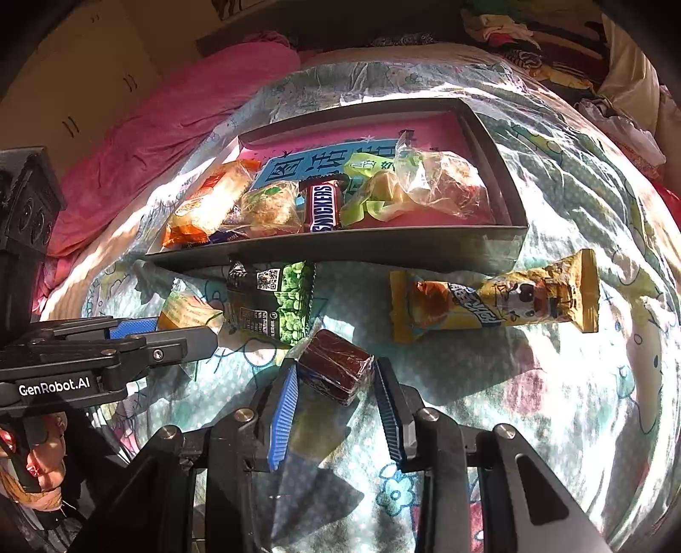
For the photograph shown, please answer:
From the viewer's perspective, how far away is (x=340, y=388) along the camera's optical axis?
10.6 cm

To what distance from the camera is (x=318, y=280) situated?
16.9 cm

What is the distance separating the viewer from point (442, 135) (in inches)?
8.45

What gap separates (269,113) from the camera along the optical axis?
0.414 meters

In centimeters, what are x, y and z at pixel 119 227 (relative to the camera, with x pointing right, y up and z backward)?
(-44.5, 14.4, -38.2)

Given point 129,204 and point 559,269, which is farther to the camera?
point 129,204

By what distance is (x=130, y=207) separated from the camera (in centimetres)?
43.0

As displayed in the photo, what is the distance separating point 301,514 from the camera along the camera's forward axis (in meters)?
0.105

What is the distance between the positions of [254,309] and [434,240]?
0.108 meters

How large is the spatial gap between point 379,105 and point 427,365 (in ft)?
0.955

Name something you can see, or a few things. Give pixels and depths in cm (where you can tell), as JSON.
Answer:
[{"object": "clear bag", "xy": [442, 183]}, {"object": "teal patterned sheet", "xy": [553, 404]}, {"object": "brown wrapped candy block", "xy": [336, 366], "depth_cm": 11.1}, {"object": "black-and-green pea packet", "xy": [272, 302], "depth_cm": 14.6}, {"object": "yellow wrapped bar", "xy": [493, 298], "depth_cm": 10.2}, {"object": "pink blanket", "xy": [170, 115], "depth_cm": 46.2}]

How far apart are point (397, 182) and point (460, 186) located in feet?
0.127

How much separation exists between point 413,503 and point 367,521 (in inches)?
1.03

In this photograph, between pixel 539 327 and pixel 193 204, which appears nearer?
pixel 539 327

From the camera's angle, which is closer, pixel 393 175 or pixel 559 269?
pixel 559 269

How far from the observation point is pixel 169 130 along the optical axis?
18.20 inches

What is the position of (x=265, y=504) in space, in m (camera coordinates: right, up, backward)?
(-0.041, -0.116, -0.109)

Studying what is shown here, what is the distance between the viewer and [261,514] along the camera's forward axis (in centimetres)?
10.8
